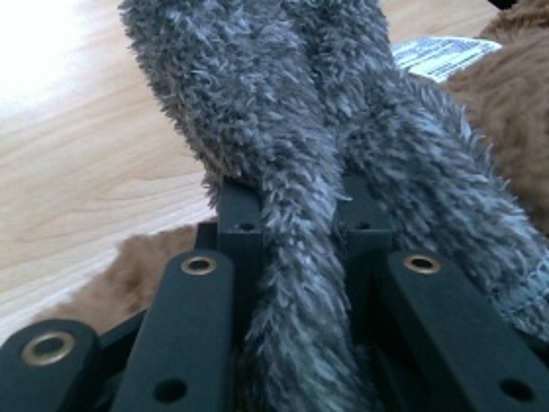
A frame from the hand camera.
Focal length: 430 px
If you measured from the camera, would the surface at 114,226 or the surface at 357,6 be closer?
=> surface at 357,6
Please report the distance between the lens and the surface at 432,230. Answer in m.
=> 0.097
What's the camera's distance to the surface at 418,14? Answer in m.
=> 0.387
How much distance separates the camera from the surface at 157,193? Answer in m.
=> 0.223
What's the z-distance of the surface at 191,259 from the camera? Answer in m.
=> 0.077
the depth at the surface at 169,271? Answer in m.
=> 0.073
